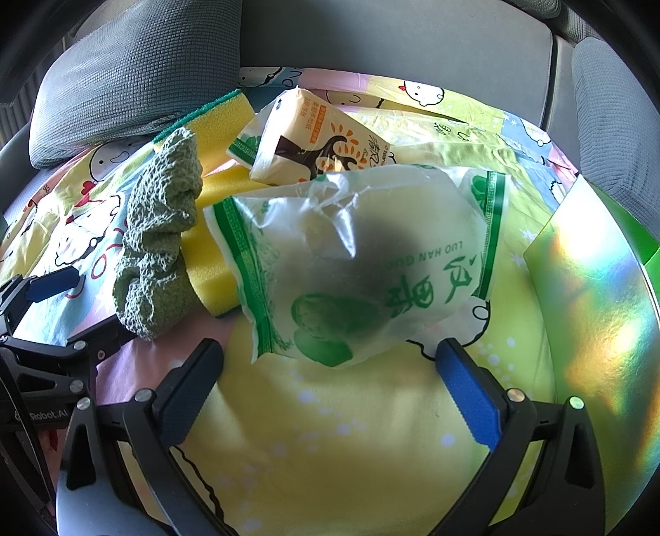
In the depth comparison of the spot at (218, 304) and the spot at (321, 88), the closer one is the spot at (218, 304).
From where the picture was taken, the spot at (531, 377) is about 8.9 cm away.
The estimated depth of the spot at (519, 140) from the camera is 30.1 cm.
